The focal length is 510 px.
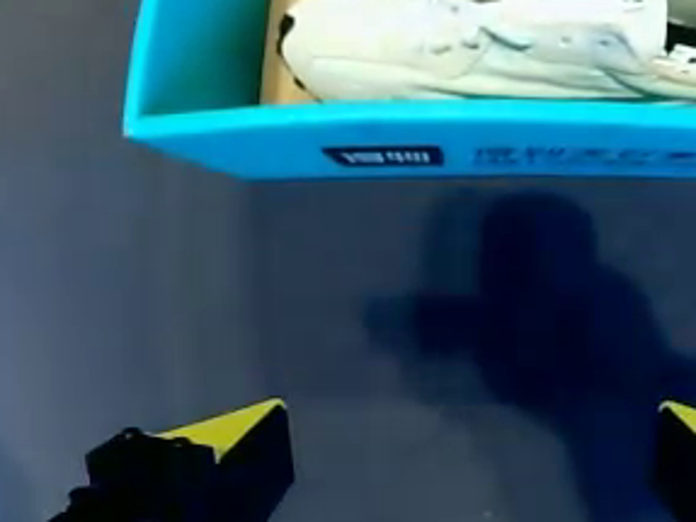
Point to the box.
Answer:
[515, 144]

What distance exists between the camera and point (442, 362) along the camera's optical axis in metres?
0.315

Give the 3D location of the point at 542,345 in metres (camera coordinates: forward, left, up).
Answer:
(0.301, -0.120, -0.055)

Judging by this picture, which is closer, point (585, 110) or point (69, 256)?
point (585, 110)

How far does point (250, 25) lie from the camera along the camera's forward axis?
0.998ft

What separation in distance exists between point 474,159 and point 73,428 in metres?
0.388

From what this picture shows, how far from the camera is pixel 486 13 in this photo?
0.686 ft

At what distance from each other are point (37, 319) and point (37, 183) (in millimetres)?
113

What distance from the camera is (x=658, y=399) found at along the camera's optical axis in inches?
11.20

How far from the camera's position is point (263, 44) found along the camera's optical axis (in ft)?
1.078

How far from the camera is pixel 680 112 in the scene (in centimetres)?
15.5

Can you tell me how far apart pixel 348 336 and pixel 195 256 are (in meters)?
0.121

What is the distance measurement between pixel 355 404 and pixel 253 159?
0.168 meters

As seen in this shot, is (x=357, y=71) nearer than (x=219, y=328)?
Yes

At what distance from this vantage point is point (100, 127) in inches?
14.48

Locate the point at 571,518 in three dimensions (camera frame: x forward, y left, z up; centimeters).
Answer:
(29.9, -14.3, -18.3)

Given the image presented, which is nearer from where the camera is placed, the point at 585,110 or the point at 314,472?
the point at 585,110

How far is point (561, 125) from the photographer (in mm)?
171
